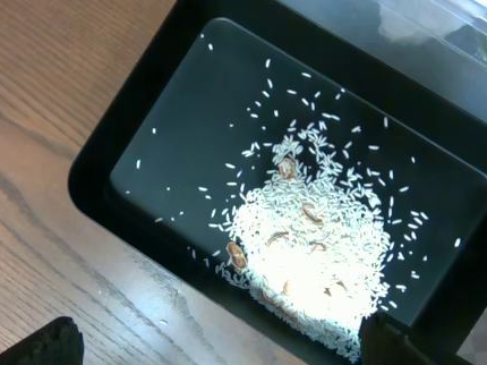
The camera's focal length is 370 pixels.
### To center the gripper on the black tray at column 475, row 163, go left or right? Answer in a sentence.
Relative to the end effector, the black tray at column 475, row 163 falls on the right.

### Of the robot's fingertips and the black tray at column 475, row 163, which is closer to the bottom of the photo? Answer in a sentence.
The robot's fingertips are closer to the bottom edge than the black tray at column 475, row 163.

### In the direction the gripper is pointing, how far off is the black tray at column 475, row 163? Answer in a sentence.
Looking down the gripper's axis, the fingertips are behind the black tray at column 475, row 163 by 17.7 centimetres.

